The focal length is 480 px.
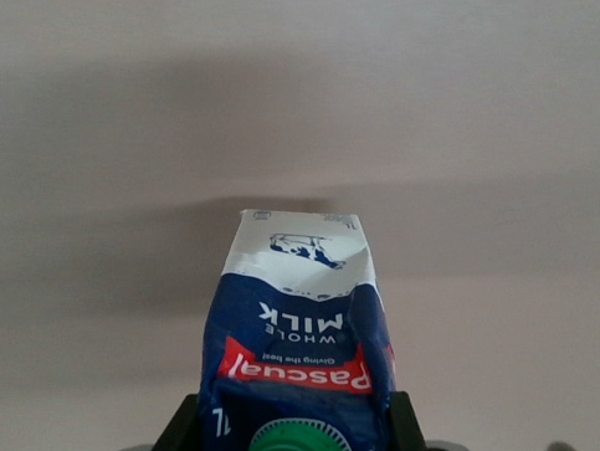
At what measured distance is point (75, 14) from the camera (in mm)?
323

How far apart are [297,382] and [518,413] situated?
15.05 inches

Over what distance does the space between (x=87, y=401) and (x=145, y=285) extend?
13.5 cm

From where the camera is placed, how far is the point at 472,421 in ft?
1.477

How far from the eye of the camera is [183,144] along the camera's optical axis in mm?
354

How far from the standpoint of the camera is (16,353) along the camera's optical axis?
41.7 centimetres

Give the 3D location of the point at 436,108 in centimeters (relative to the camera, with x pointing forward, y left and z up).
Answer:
(34.5, -9.9, 8.4)

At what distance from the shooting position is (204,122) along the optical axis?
34.8 cm

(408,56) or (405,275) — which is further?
(405,275)

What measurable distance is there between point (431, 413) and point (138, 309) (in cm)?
28.3

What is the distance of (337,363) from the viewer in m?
0.166

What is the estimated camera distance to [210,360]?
166 millimetres

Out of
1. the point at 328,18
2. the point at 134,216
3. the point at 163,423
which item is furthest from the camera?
the point at 163,423

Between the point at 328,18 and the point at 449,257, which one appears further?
the point at 449,257

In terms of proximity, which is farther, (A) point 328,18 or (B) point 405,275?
(B) point 405,275

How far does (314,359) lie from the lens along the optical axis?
168 mm

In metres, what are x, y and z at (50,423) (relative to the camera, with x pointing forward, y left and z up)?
(0.445, 0.227, -0.181)

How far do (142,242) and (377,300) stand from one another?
0.233 metres

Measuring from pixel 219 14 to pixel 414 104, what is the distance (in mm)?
147

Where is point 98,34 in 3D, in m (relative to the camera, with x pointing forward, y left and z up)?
(0.328, 0.133, 0.126)

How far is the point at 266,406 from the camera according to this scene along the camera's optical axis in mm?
146

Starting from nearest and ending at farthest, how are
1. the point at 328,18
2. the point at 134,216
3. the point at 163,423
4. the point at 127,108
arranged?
the point at 328,18 < the point at 127,108 < the point at 134,216 < the point at 163,423

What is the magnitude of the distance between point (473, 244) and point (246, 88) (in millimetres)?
214
